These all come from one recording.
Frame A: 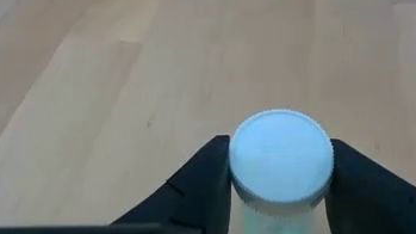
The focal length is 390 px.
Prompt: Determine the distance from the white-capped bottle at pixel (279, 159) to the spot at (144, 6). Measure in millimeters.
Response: About 177 mm

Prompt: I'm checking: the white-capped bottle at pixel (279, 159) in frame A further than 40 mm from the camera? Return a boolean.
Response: True

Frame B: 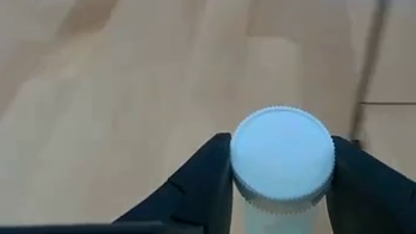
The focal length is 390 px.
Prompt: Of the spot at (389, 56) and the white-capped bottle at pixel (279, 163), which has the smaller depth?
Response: The white-capped bottle at pixel (279, 163)

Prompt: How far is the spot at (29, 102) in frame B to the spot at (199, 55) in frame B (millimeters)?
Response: About 146 mm

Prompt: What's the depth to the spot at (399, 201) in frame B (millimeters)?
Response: About 66 mm

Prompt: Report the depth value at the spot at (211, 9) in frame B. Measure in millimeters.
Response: About 384 mm

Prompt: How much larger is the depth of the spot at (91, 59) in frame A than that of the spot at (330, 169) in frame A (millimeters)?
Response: About 129 mm

